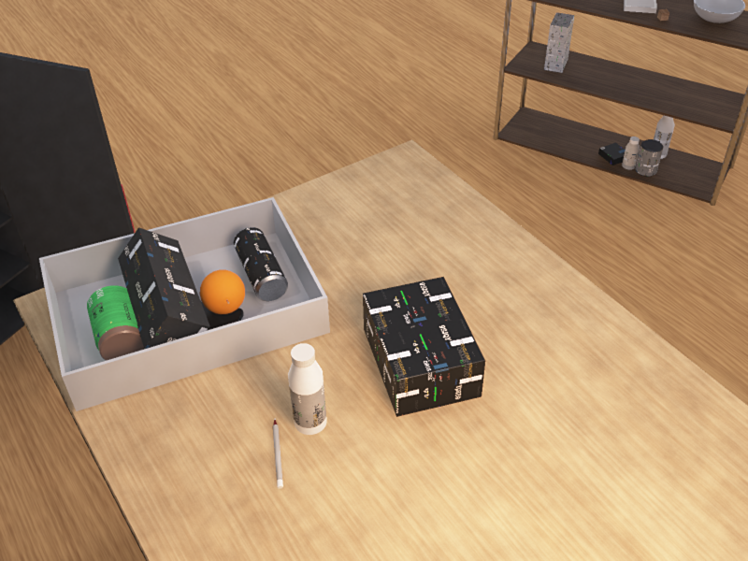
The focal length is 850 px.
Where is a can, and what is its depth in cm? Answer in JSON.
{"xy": [260, 264], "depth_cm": 132.7}
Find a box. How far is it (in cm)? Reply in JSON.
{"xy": [423, 346], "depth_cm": 116.4}
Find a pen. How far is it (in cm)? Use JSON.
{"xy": [278, 455], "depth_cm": 112.3}
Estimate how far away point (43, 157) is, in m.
2.12
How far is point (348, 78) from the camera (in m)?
3.50
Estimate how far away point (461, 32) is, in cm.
377.4
